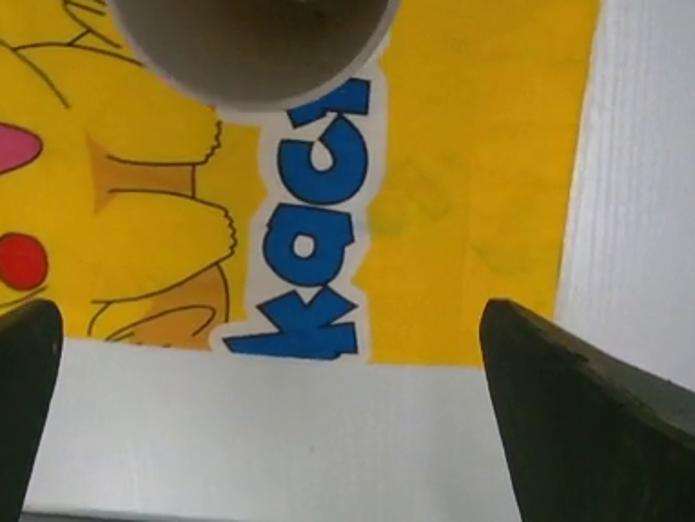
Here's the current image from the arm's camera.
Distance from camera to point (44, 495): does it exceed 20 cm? Yep
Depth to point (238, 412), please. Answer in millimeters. 414 mm
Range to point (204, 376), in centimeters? 40.4 cm
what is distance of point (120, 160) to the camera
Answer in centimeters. 34.8 cm
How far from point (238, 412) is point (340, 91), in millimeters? 197 mm
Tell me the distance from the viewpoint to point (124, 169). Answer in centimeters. 35.1 cm
